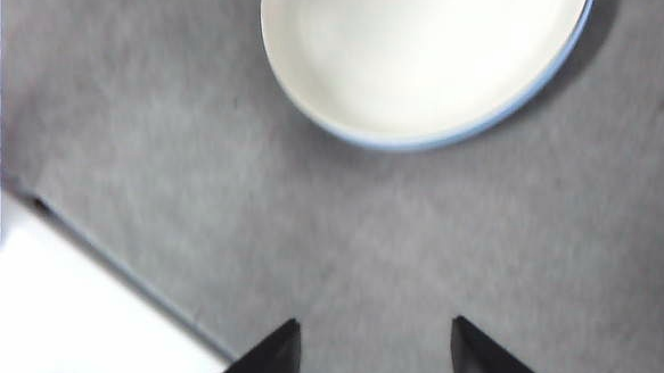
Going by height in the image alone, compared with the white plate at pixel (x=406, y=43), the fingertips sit lower.
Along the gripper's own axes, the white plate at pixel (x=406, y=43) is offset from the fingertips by 2.0 centimeters to the right, 5.4 centimeters up and 24.2 centimeters forward.
